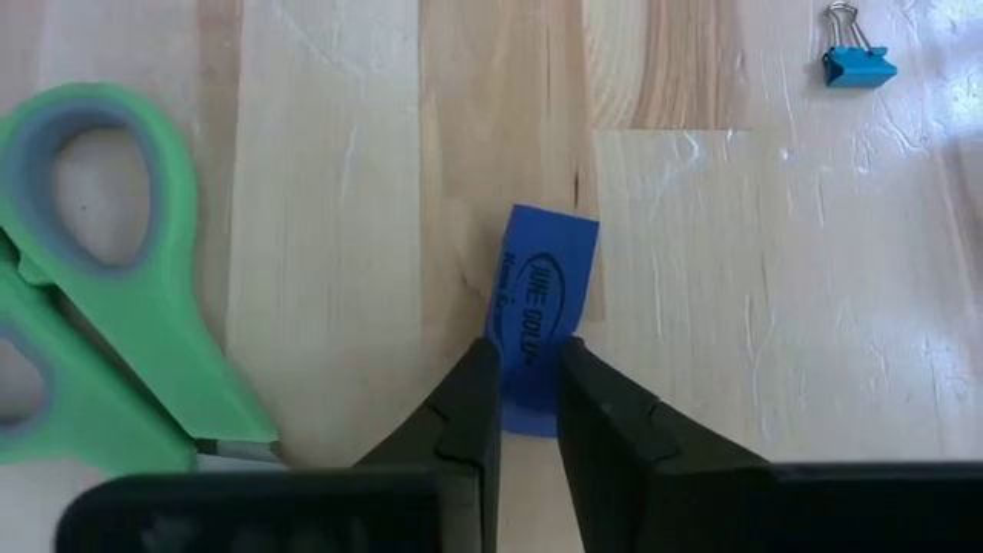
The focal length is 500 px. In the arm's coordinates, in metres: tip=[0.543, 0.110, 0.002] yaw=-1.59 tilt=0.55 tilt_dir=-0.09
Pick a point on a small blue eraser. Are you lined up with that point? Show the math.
Small blue eraser: at (539, 315)
Spot straight below the gripper: (541, 360)
Gap right in the picture ≈ -0.001 m
Gap up in the picture ≈ 0.009 m
Picture right, in the arm's axes = (cos(yaw), sin(yaw)) = (cos(-1.59), sin(-1.59)) = (-0.019, -1.000)
Picture up, in the arm's axes = (-sin(yaw), cos(yaw)) = (1.000, -0.019)
Move = gap right · picture right + gap up · picture up = -0.001 · (-0.019, -1.000) + 0.009 · (1.000, -0.019) = (0.009, 0.001) m
Target = tip + move = (0.543, 0.110) + (0.009, 0.001) = (0.552, 0.111) m
Distance to move = √(0.009² + 0.001²) = 0.009 m
Lined up (within 0.02 m)? 0.009 < 0.02, so yes
